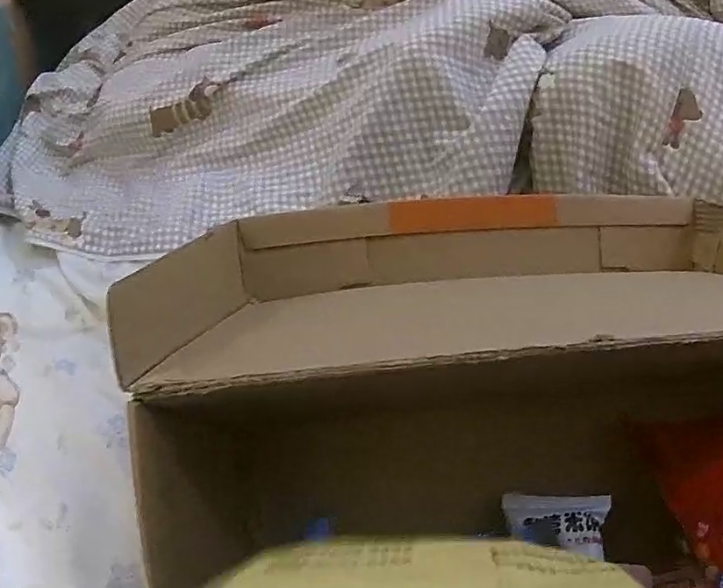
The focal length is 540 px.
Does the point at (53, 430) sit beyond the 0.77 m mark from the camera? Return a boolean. False
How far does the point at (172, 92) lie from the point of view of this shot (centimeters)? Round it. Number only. 46
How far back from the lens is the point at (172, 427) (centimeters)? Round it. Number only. 15
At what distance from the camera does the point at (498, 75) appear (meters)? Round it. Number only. 0.38
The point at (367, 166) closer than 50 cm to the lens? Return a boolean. True
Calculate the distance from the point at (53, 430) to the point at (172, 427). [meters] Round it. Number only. 0.23
